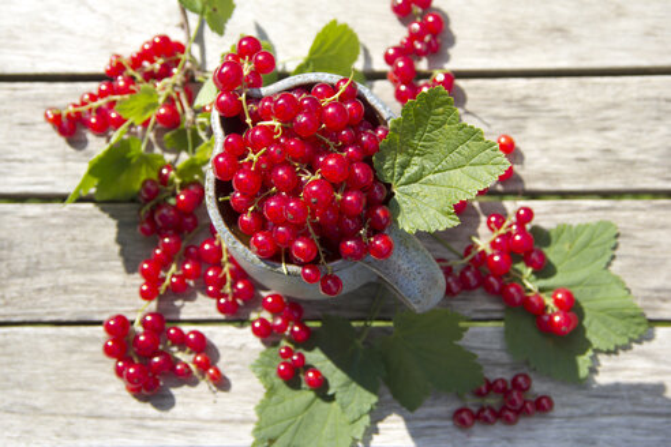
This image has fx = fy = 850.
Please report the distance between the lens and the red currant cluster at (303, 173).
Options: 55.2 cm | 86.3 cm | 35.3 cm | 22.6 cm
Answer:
35.3 cm
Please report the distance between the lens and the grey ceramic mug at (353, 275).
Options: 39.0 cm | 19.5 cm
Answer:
39.0 cm
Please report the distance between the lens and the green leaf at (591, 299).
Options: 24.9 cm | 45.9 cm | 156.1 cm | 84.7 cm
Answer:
45.9 cm
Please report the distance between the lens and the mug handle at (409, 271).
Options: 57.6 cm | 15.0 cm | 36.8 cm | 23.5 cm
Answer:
36.8 cm
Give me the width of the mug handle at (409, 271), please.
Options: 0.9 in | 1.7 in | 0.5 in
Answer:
0.9 in
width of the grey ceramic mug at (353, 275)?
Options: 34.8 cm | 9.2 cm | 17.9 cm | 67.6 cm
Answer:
9.2 cm
